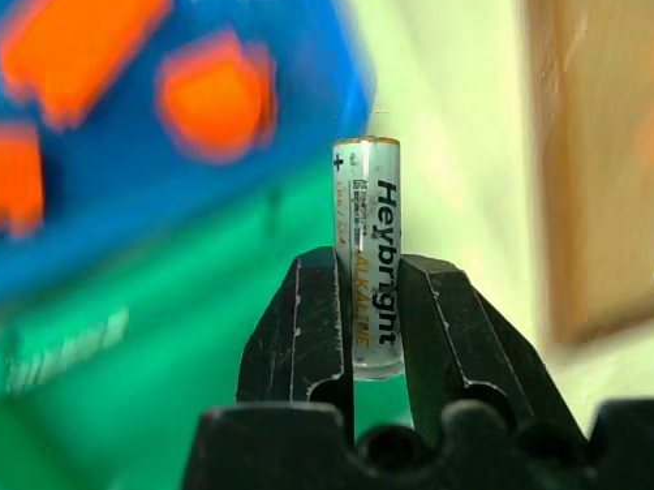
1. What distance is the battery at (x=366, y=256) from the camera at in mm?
103 mm
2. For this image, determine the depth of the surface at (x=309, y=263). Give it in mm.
97 mm
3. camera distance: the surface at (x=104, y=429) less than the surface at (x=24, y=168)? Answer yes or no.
no
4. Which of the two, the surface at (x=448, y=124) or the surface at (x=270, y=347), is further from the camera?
the surface at (x=448, y=124)
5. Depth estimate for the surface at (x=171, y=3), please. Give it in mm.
196 mm
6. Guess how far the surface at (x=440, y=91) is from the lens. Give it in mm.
252 mm
